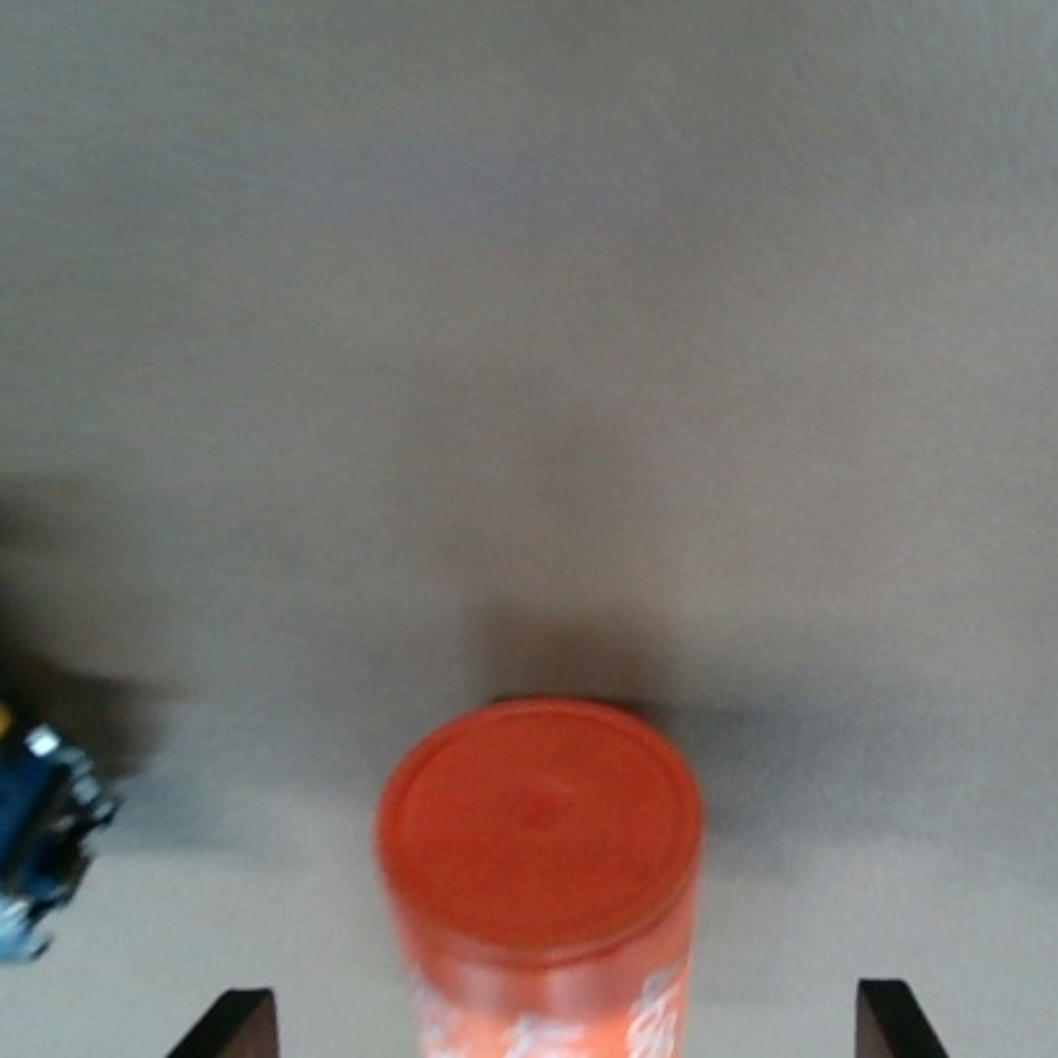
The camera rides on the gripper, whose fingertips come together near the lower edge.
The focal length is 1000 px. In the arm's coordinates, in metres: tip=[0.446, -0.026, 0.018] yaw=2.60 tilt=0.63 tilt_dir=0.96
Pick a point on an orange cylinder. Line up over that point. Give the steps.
Orange cylinder: pixel (538, 832)
Where the gripper would land: (572, 1008)
Error right in the picture: about -0.002 m
Error up in the picture: about 0.044 m
Picture right, in the arm's axes = (cos(yaw), sin(yaw)) = (cos(2.60), sin(2.60)) = (-0.857, 0.516)
Picture up, in the arm's axes = (-sin(yaw), cos(yaw)) = (-0.516, -0.857)
Move = error right * picture right + error up * picture up = -0.002 * (-0.857, 0.516) + 0.044 * (-0.516, -0.857) = (-0.021, -0.039) m
New position = tip + move = (0.446, -0.026) + (-0.021, -0.039) = (0.425, -0.065) m
Length of the move = sqrt((-0.021)^2 + (-0.039)^2) = 0.044 m
Already lined up (within 0.02 m)? 0.044 >= 0.02, so no
